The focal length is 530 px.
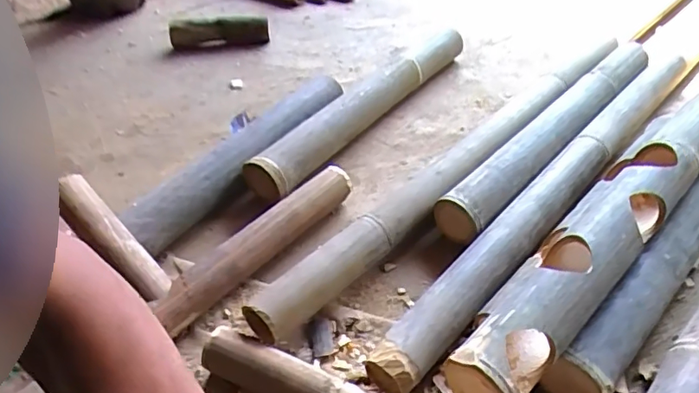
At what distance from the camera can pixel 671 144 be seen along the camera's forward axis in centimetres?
63.1

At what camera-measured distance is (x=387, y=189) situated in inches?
32.70

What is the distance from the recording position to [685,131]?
26.02 inches

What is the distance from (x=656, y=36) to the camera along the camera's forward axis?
1141 mm

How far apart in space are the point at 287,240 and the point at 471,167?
284 millimetres

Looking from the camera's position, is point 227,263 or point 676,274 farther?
point 227,263

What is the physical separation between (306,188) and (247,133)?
16.2 centimetres

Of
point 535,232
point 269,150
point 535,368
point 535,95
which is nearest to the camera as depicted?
point 535,368

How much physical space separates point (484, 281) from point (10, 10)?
152.4 cm

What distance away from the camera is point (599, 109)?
0.863 metres

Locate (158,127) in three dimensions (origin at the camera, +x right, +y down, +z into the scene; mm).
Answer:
(-374, -135, 1032)

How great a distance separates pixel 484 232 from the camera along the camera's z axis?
0.672m

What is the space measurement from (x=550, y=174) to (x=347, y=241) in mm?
318

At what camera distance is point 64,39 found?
4.798 feet

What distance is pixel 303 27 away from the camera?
1.261 m

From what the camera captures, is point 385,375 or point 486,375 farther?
point 385,375

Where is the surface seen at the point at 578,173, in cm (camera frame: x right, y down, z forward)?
(32.7, -3.3, 75.2)

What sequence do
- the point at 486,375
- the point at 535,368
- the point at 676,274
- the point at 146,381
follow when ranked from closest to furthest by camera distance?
the point at 146,381 → the point at 486,375 → the point at 535,368 → the point at 676,274

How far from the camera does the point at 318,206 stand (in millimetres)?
758

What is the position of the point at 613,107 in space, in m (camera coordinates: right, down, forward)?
(0.434, -0.146, 0.865)

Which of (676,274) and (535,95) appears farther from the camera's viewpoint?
(535,95)

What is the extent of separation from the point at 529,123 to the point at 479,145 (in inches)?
4.08

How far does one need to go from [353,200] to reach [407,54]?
363 millimetres
